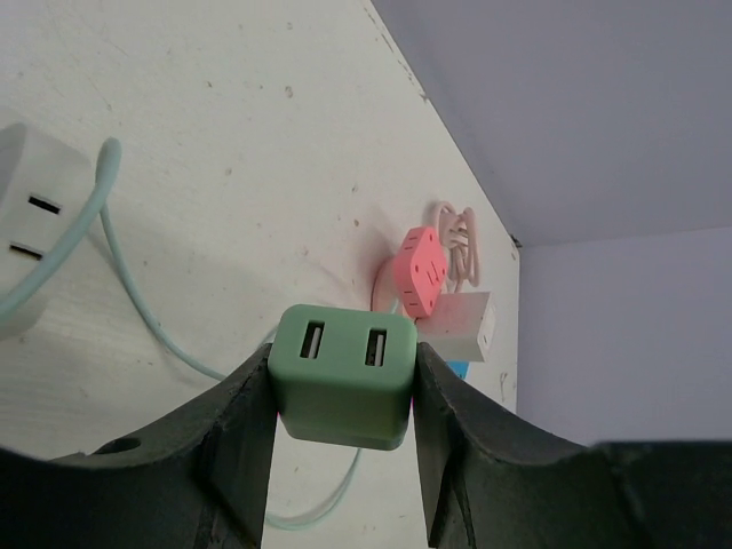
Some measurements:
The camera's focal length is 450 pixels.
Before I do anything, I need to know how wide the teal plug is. 3.9 centimeters.
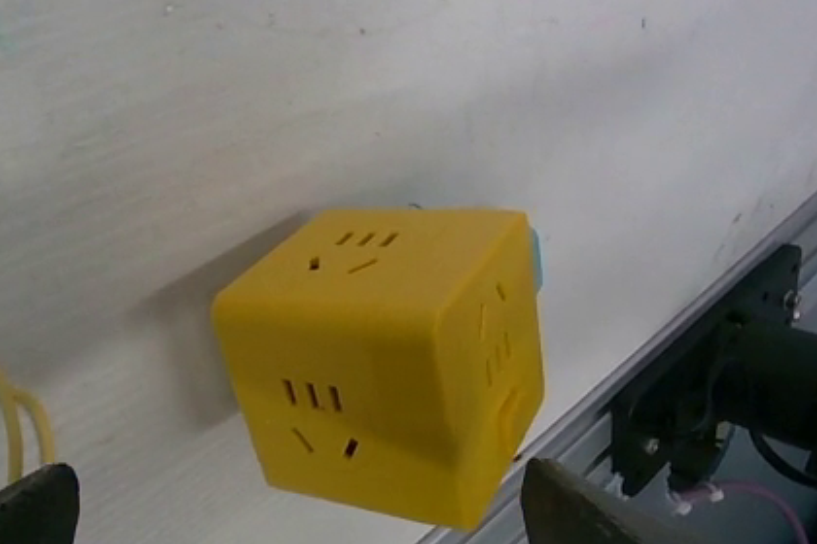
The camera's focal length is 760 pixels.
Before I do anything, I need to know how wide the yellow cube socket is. 8.2 centimeters.
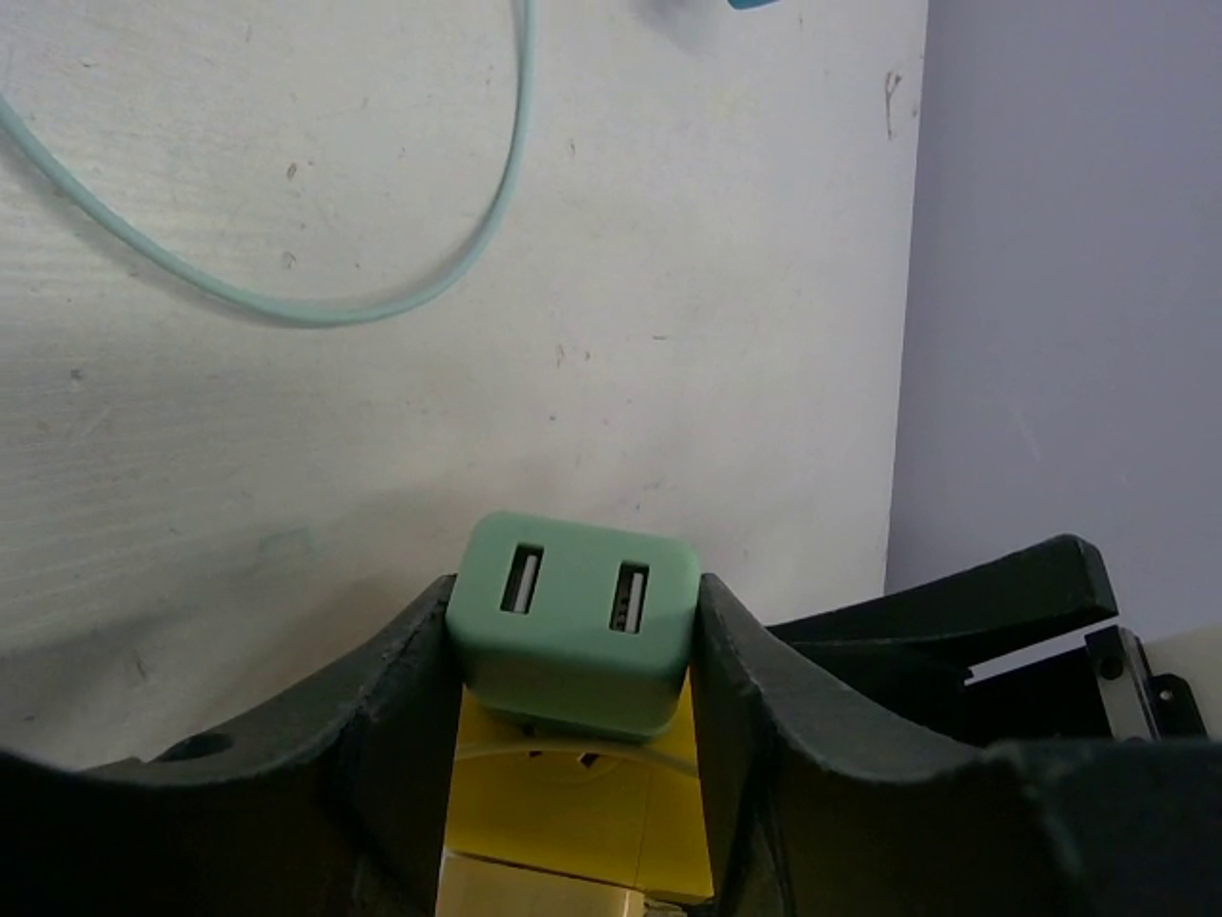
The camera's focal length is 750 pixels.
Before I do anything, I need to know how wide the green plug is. 3.9 centimeters.
